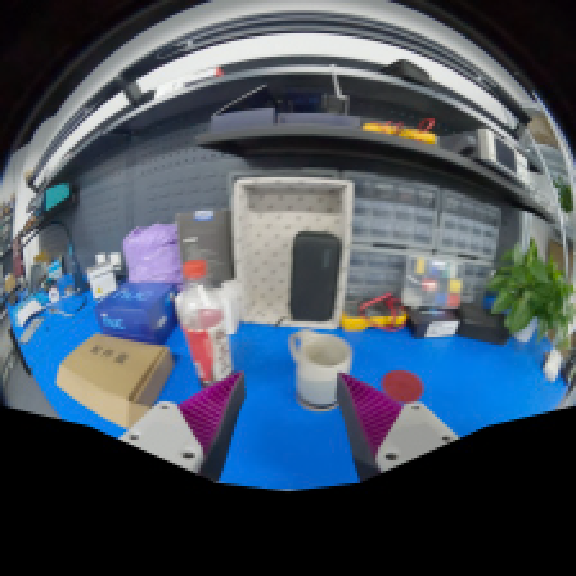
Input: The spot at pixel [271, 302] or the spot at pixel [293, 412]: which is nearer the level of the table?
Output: spot at pixel [293, 412]
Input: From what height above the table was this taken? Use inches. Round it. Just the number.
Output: 12
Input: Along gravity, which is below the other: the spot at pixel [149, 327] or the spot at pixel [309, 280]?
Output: spot at pixel [149, 327]
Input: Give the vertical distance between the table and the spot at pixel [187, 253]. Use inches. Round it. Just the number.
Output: 7
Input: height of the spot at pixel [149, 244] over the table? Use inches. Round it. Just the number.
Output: 8
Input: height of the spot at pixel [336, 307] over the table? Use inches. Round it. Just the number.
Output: 2
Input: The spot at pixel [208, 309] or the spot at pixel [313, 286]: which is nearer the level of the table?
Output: spot at pixel [313, 286]
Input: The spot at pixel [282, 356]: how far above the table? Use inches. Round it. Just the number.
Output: 0
